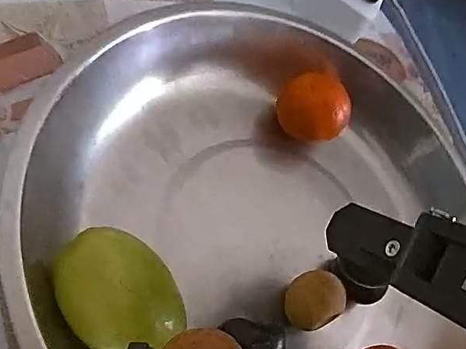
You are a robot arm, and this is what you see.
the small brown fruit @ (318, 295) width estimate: 0.027 m.
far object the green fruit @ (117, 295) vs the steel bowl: The steel bowl.
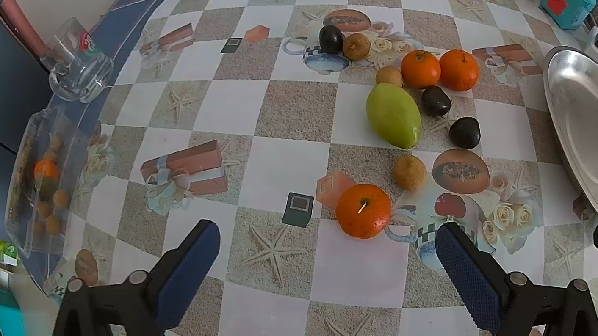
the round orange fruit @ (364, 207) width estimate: 0.036 m.
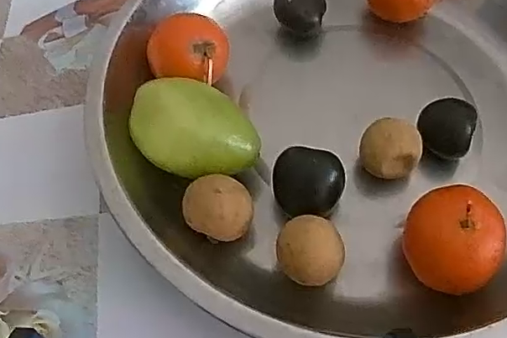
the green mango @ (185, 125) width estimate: 0.037 m.
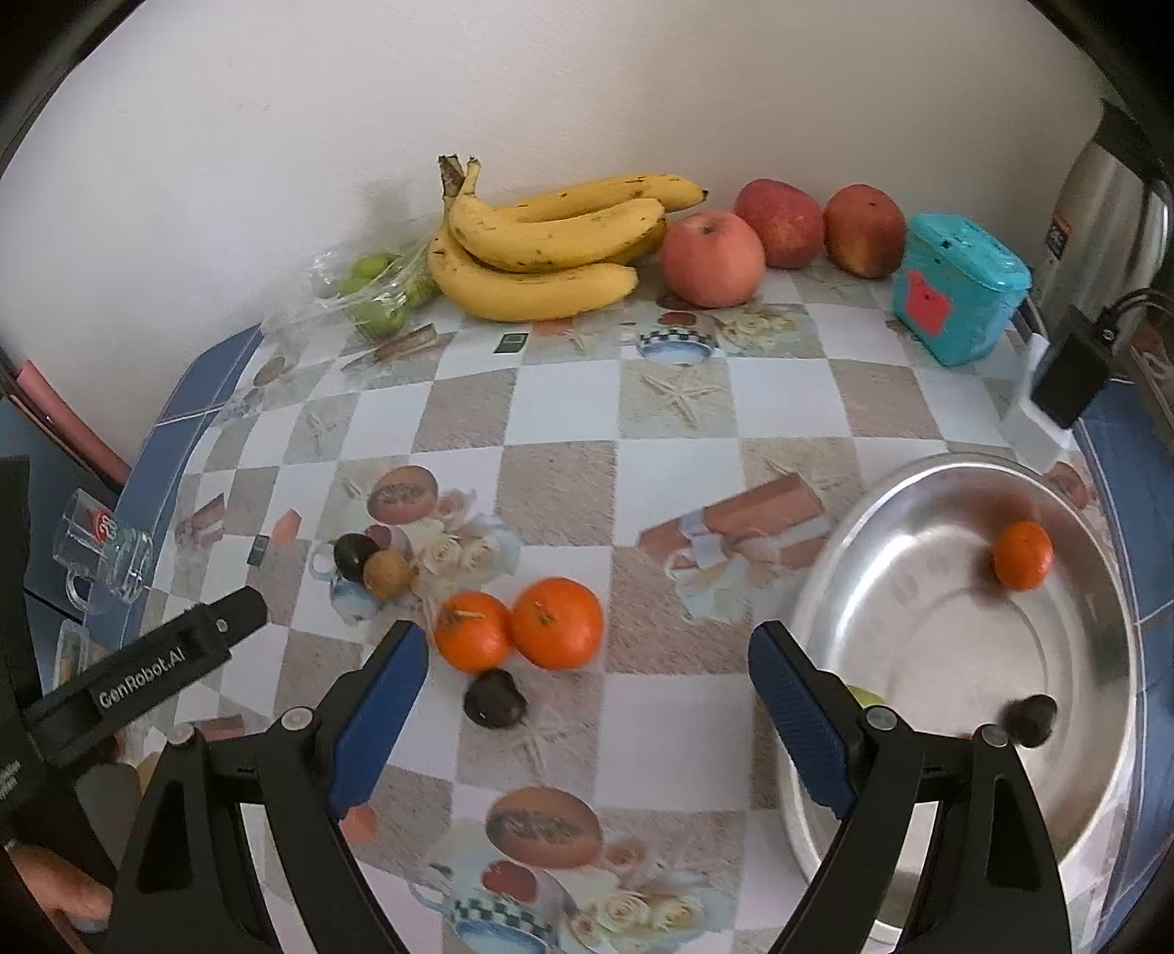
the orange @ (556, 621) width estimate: 0.037 m.
